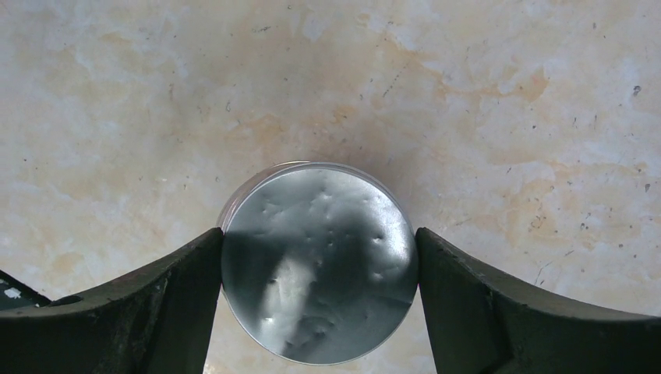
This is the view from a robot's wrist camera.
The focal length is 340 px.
Question: What's the distance to the round metal lid located at (319, 265) from the camera position? Roughly is fine.
Answer: 13 centimeters.

